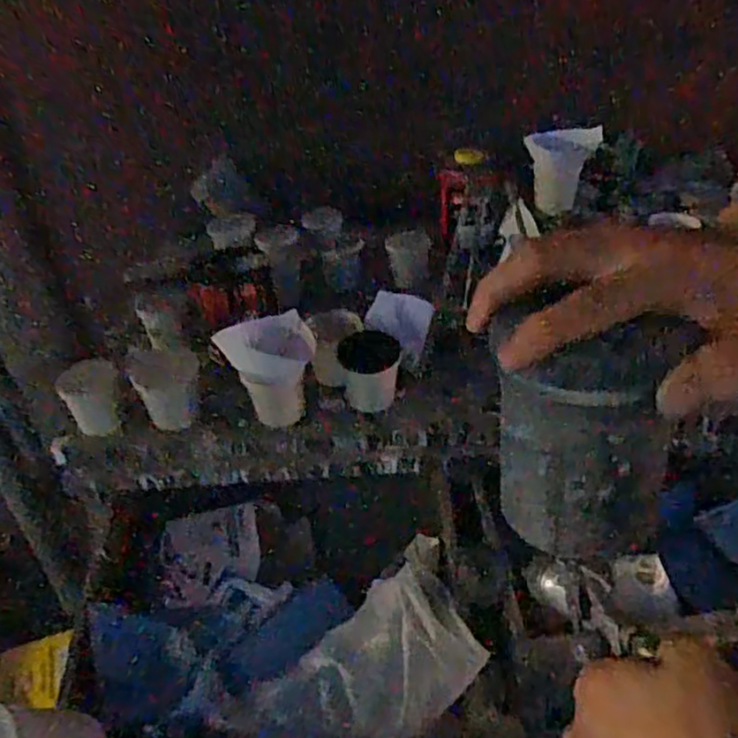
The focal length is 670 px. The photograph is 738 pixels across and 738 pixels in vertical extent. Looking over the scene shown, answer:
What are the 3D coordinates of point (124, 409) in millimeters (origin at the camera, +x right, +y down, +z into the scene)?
(-292, 48, 796)

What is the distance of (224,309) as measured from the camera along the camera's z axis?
832 mm

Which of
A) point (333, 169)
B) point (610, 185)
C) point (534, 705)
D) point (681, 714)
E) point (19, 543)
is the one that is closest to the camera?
point (681, 714)

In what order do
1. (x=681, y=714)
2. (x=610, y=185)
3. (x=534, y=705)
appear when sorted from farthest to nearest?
(x=610, y=185) → (x=534, y=705) → (x=681, y=714)

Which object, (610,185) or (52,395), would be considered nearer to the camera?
(52,395)

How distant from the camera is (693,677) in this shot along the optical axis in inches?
12.39

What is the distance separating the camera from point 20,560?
2.458ft

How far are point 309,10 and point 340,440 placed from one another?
478 mm

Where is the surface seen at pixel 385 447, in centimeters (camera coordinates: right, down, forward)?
(2.0, 9.5, 81.1)

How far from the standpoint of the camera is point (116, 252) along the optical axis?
80.3cm

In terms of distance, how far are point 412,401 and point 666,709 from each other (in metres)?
0.519

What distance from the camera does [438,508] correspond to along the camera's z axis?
0.801 meters

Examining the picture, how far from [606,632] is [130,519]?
595mm

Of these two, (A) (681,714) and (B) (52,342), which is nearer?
(A) (681,714)

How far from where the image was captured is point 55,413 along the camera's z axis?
78.3cm

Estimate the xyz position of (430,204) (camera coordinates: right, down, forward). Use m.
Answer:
(0.094, -0.252, 1.019)

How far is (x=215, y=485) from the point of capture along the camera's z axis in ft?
2.673

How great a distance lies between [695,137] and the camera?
1.023 m

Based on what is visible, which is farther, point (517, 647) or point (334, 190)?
point (334, 190)

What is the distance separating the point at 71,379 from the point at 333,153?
45.6 centimetres

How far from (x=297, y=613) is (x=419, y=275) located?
0.544m

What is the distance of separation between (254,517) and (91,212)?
0.421 m

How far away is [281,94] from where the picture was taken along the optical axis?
835 millimetres
